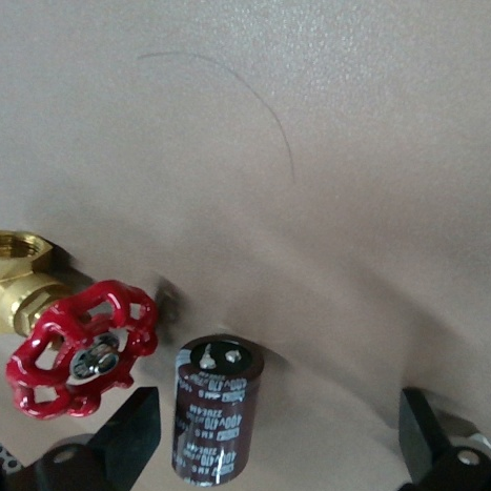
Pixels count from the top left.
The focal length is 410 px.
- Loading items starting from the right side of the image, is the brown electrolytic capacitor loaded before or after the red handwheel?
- Before
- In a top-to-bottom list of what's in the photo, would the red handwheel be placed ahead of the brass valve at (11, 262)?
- No
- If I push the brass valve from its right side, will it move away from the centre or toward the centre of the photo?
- Away from the centre
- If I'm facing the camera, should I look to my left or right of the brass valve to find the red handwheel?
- Left
